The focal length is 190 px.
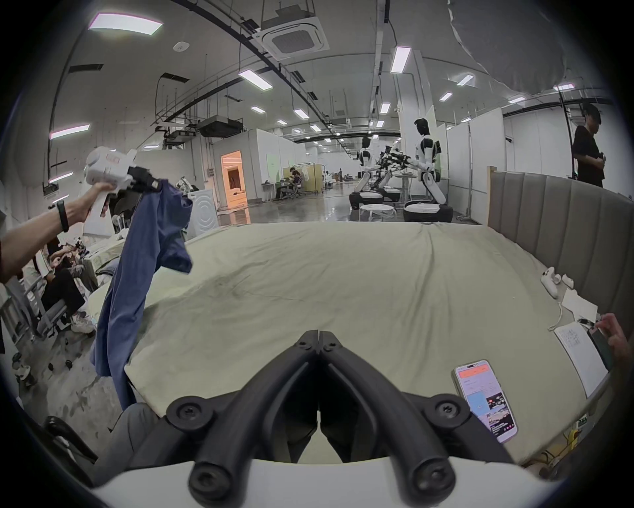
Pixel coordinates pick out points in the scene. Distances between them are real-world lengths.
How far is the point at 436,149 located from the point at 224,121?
691.0cm

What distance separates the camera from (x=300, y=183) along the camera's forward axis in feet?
25.143

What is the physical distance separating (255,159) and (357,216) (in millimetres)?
5524

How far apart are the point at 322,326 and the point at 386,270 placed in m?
0.277

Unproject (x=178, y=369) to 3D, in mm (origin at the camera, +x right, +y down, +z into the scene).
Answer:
(-245, 204, 232)

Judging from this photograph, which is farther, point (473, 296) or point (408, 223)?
point (408, 223)

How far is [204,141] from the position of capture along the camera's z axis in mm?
6172

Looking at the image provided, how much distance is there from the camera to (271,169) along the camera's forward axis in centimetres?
751.2

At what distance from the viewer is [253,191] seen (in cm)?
731.1

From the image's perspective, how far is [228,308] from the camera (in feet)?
1.334

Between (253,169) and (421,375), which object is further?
(253,169)

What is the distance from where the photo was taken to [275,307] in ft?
1.327

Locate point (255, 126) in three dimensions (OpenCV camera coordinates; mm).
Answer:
(-2993, -6195, 7440)

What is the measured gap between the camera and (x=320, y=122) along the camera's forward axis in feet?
23.426

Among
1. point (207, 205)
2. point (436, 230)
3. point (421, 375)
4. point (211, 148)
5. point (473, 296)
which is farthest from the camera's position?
point (211, 148)

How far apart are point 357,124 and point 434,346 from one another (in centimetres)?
933.6

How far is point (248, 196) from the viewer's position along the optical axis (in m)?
7.431

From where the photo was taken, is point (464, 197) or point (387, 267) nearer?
point (387, 267)

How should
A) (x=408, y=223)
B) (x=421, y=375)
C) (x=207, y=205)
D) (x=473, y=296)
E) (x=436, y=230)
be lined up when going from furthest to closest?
(x=207, y=205) > (x=408, y=223) > (x=436, y=230) > (x=473, y=296) > (x=421, y=375)

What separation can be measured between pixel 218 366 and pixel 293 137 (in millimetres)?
9191

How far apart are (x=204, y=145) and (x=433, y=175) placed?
8.410 m

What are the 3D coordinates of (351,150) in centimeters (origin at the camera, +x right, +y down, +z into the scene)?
(152.4, -452.7, 732.7)

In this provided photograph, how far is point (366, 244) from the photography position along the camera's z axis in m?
0.730
